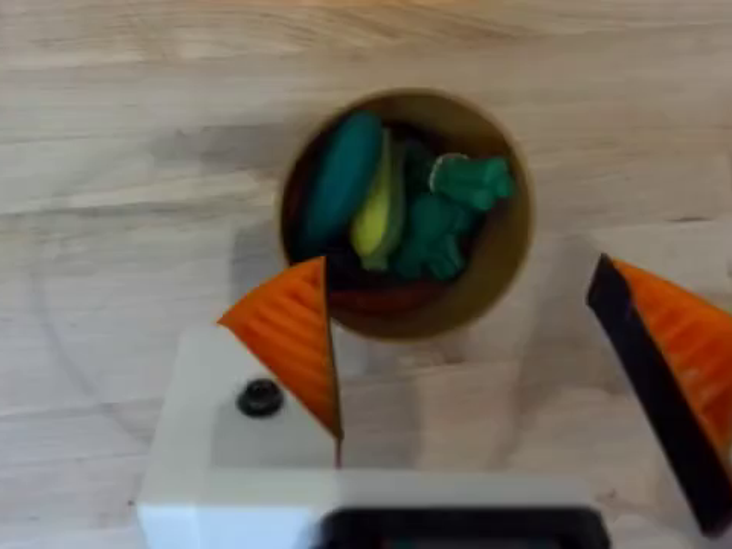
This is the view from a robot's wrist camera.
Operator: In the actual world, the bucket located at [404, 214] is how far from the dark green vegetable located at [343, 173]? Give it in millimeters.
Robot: About 51 millimeters, straight-line.
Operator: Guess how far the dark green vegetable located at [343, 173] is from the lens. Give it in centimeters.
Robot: It's about 26.0 centimeters away.
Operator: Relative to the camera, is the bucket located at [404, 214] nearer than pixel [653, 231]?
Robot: yes
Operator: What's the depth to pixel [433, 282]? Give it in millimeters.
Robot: About 322 millimeters from the camera.
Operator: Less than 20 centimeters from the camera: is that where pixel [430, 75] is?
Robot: no
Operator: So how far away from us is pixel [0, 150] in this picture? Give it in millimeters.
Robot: I'd estimate 302 millimeters.
